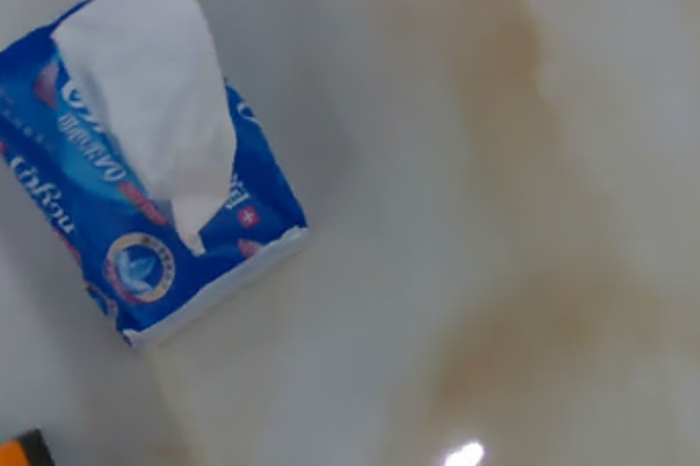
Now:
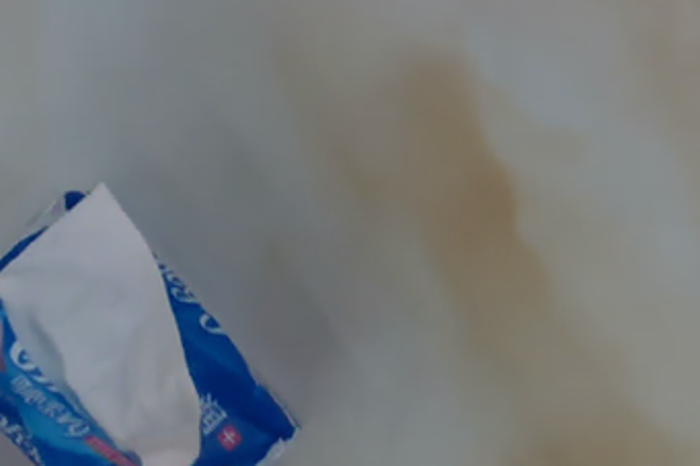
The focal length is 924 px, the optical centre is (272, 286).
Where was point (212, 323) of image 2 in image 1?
[247, 112]
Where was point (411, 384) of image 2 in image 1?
[418, 207]
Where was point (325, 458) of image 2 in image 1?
[328, 265]
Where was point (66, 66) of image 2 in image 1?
out of view
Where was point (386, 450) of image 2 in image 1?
[386, 265]
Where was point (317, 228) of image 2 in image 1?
[353, 50]
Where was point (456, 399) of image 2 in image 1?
[458, 226]
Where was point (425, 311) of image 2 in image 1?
[442, 140]
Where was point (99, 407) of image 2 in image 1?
[137, 154]
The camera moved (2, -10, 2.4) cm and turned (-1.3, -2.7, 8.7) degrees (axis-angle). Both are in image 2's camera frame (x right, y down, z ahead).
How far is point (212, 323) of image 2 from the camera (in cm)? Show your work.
Same point in image 1: (247, 112)
Lens distortion: small
Without the rotation = (247, 112) rotated by (1.3, 2.7, -8.7) degrees = (263, 93)
Shift in y = 93 - 323 = -230 px
Pixels from centre = 93 - 286 = -193 px
Depth = (focal length × move down - pixels from centre × move ahead) / shift = (924 × (-10) - (-193) × 2.4) / (-230) = (-9240 - (-463.2)) / (-230) = -8776.8 / (-230) = 38.2 cm
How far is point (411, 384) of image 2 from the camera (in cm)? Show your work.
Same point in image 1: (418, 207)
Lens distortion: small
Without the rotation = (418, 207) rotated by (1.3, 2.7, -8.7) degrees = (448, 160)
Shift in y = 160 - 384 = -224 px
Pixels from centre = 160 - 286 = -126 px
Depth = (focal length × move down - pixels from centre × move ahead) / shift = (924 × (-10) - (-126) × 2.4) / (-224) = (-9240 - (-302.4)) / (-224) = -8937.6 / (-224) = 39.9 cm
